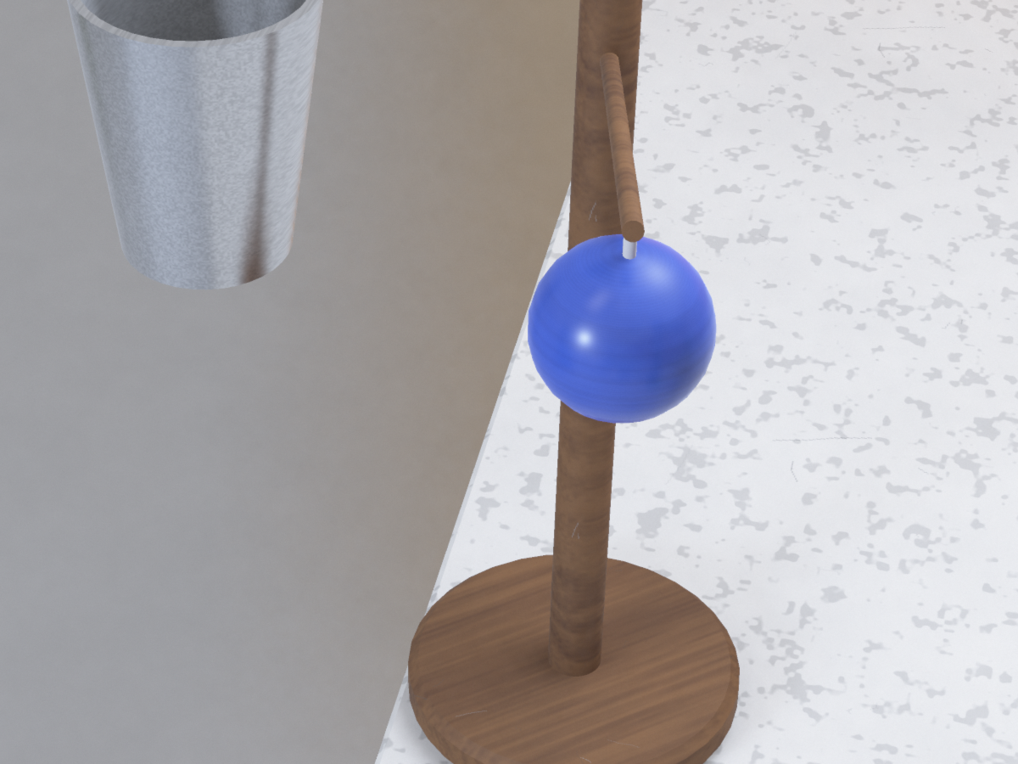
the ball how wide
Report lengths in centimeters. Round it. Just the number. -> 4
What's the depth of the ball in this frame? Report lengths in centimeters. Round it. Just the number. -> 67
